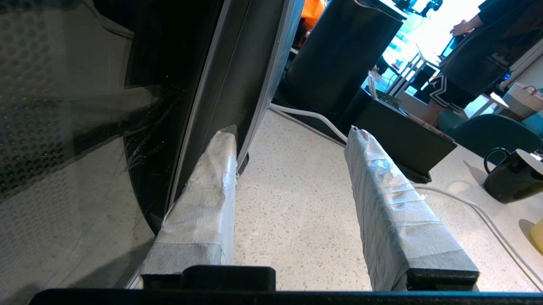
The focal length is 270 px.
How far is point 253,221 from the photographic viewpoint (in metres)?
0.297

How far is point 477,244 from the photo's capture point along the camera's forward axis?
17.14 inches

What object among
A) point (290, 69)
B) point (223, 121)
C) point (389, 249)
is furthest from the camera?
point (290, 69)

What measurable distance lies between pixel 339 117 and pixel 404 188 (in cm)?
41.3

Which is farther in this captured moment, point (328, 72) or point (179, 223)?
point (328, 72)

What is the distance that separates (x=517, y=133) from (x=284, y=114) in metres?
1.464

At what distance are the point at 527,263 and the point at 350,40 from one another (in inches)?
18.69

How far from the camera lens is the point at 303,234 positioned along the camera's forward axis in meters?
0.312

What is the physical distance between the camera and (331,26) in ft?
1.383

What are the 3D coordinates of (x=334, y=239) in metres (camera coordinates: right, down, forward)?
(0.074, 0.104, 0.325)

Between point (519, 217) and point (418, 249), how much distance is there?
69.2 cm

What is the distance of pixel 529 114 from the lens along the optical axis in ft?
7.826

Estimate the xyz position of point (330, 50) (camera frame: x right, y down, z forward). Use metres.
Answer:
(0.092, -0.161, 0.435)

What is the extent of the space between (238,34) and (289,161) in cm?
29.0

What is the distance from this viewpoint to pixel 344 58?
0.433 m

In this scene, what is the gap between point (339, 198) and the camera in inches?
15.19

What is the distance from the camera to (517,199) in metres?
0.564

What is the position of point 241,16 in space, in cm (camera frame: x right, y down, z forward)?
(-1.3, -5.8, 11.7)

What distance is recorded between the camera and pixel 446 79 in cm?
165.8

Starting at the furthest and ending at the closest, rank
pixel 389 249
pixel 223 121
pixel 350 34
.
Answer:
pixel 350 34 > pixel 223 121 > pixel 389 249

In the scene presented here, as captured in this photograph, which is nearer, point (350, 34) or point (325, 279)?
point (325, 279)

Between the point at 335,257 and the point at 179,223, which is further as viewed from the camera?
the point at 335,257
